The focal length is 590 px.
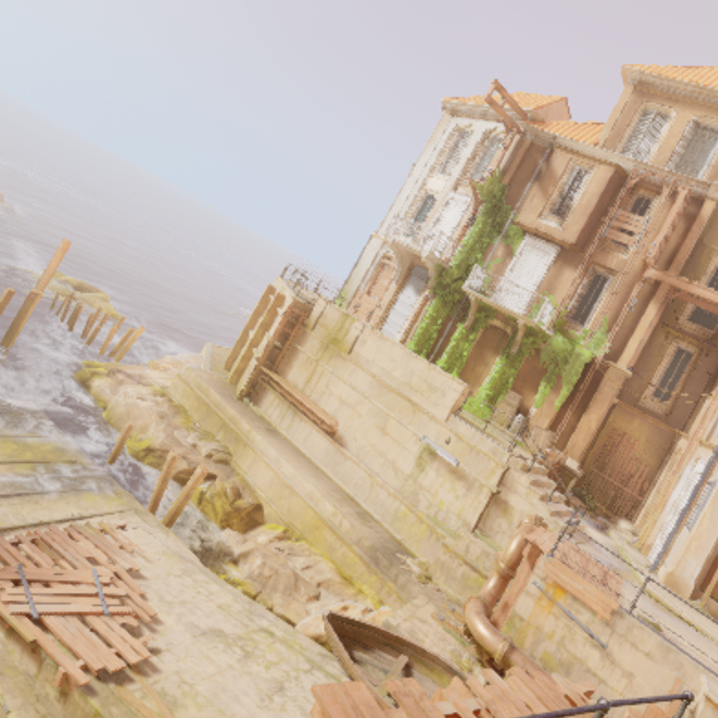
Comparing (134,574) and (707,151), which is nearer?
(134,574)

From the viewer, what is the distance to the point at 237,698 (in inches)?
512

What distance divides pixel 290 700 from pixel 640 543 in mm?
14444

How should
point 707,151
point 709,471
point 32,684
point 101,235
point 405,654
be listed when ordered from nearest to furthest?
point 32,684
point 405,654
point 709,471
point 707,151
point 101,235

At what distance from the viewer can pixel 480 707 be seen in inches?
245

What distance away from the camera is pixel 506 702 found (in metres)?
6.51

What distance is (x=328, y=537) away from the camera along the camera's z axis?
20465 mm

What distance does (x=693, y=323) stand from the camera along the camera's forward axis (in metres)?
24.9

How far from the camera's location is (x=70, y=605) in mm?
13293

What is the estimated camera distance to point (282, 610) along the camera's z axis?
18007 mm

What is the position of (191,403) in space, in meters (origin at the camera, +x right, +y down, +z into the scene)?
(-7.19, 1.72, 25.75)

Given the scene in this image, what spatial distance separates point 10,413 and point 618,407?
2371 cm

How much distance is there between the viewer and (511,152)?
26.8 meters

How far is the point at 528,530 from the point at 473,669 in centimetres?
389

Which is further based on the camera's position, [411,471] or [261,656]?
[411,471]

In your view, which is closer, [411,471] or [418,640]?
[418,640]

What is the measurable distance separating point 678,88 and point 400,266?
14.7 meters

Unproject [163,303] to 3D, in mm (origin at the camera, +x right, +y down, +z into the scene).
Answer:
(-18861, -5756, 56479)

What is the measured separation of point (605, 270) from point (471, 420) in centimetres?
905

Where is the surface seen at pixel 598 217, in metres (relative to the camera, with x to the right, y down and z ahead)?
(10.49, -6.34, 25.06)

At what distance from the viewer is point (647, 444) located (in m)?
24.7

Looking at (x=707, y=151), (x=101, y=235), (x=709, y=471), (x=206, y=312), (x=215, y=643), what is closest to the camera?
(x=215, y=643)

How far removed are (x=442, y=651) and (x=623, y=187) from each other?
19330 mm
